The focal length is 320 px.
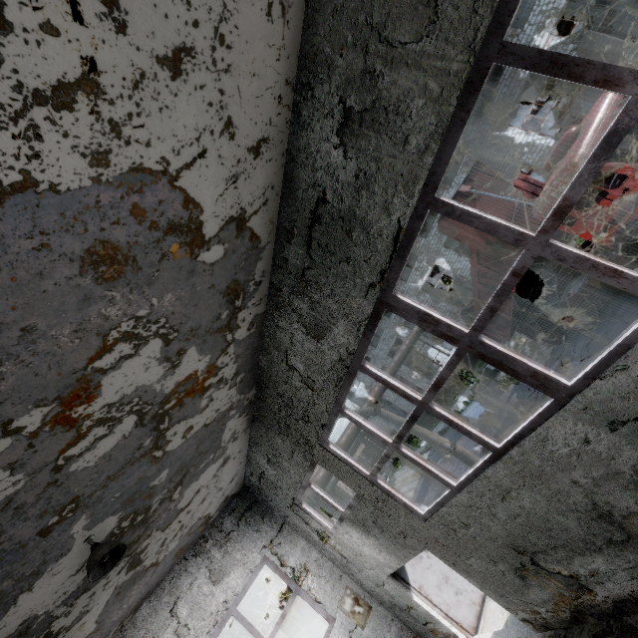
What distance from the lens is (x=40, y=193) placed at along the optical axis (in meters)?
2.16

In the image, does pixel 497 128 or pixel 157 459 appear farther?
pixel 497 128

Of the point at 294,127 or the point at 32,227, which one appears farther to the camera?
the point at 294,127

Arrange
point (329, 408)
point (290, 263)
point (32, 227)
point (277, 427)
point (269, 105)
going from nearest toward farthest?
point (32, 227) < point (269, 105) < point (290, 263) < point (329, 408) < point (277, 427)

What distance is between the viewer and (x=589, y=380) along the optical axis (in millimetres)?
3438

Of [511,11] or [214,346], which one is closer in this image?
[511,11]

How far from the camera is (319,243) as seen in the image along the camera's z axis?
4453mm

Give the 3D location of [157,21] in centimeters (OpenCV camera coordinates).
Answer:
(-113, -208, 223)

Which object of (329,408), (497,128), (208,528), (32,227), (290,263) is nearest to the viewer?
(32,227)

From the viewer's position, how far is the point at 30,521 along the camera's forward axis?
3.53 m

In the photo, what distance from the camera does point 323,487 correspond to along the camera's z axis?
12109mm

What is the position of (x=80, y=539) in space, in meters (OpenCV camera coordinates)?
(-3.35, 3.10, 4.47)

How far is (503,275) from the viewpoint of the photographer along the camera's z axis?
34.5 ft

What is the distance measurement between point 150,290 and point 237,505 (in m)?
9.27

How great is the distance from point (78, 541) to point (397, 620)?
8.80 m

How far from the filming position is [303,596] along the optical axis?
8852 mm

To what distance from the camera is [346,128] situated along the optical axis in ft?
11.6

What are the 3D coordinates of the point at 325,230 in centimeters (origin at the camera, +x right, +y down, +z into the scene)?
(9, -119, 430)

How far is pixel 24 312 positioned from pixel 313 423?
5.18 meters

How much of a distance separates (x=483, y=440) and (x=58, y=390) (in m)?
5.16

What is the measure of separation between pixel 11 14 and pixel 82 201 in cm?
103

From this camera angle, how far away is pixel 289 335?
5715 millimetres

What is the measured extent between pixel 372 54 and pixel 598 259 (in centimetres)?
290
